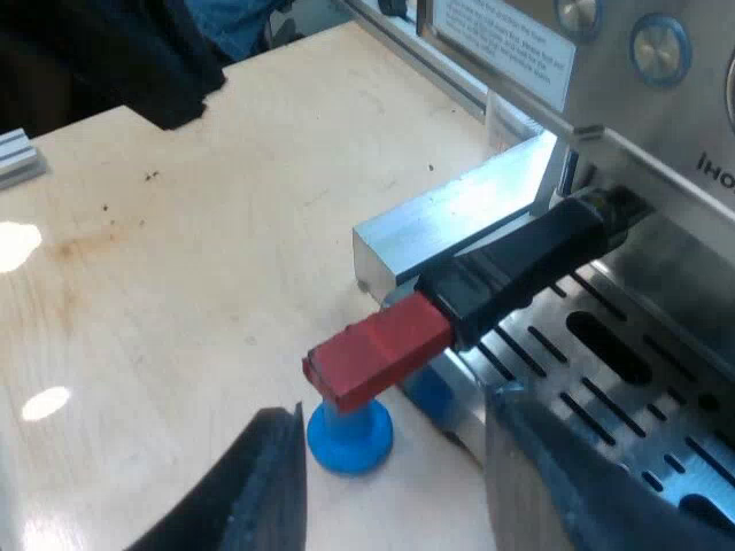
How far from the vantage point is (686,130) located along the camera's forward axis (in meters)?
0.201

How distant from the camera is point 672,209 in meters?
0.217

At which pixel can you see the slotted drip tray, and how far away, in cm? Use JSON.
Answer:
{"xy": [620, 379], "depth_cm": 37.7}

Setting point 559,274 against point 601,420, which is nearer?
point 559,274

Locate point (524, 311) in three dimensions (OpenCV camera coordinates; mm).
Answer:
(85, 14, 405)

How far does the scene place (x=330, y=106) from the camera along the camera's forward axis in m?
0.620

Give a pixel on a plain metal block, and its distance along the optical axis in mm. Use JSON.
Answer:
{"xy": [448, 224], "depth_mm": 456}

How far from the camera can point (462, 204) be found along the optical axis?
18.41 inches

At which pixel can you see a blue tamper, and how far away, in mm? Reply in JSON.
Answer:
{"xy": [348, 431], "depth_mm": 384}

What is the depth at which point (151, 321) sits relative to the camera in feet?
1.560

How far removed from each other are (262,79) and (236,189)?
145mm

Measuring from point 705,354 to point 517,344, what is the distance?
101 millimetres

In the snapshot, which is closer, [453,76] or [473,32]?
[473,32]

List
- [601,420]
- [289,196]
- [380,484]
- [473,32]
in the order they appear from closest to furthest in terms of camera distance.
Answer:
[473,32] < [601,420] < [380,484] < [289,196]

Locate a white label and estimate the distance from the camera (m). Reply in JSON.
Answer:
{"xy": [505, 46], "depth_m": 0.243}

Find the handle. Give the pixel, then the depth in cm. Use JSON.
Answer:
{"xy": [540, 255], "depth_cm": 25.7}

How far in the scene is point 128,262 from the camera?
0.510m

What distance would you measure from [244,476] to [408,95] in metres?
0.568

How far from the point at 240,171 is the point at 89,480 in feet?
0.876

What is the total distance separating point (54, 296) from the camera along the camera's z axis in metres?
0.491

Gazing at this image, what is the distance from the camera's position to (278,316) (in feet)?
1.562

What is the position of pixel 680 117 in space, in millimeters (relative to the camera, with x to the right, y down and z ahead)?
(85, -48, 200)
